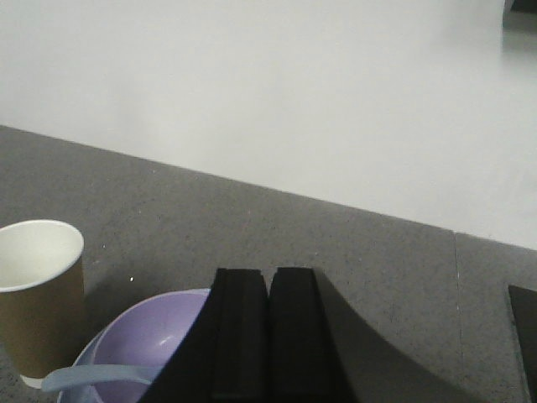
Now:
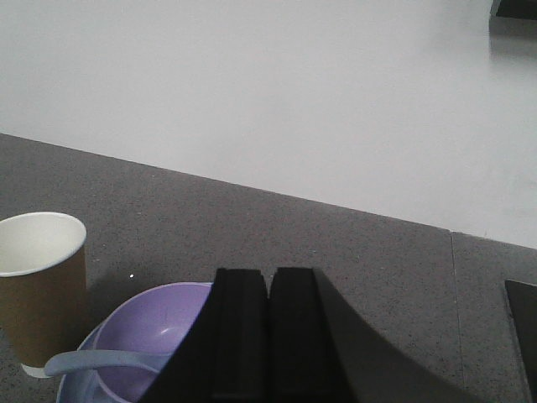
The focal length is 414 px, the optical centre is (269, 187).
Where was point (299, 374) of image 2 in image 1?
on the gripper
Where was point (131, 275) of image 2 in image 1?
[131, 279]
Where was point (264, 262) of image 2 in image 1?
[265, 264]
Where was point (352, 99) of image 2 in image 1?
[357, 97]
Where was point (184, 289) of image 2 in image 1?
[183, 298]
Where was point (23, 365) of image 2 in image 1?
[21, 376]
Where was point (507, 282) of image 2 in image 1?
[510, 287]
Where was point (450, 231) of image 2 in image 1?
[454, 231]
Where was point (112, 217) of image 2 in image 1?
[111, 215]
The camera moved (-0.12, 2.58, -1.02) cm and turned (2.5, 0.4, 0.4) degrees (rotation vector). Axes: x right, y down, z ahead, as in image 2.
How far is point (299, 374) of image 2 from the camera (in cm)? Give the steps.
Same point in image 1: it moves with the camera, so can't triangulate
Depth by eye ≈ 7.3 cm
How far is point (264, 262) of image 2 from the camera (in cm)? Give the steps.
Same point in image 1: (265, 264)
Lens distortion: small
With the camera's turn undone = (265, 264) rotated by (-2.5, -0.4, -0.4) degrees = (263, 283)
Parallax in y = 283 - 262 = 21 px
Pixels from centre = 283 - 187 = 96 px
Depth = (focal length × move down - pixels from centre × move ahead) / parallax = (414 × 2.58 - 96 × (-1.02)) / 21 = (1068.12 - (-97.92)) / 21 = 1166.04 / 21 = 55.5 cm
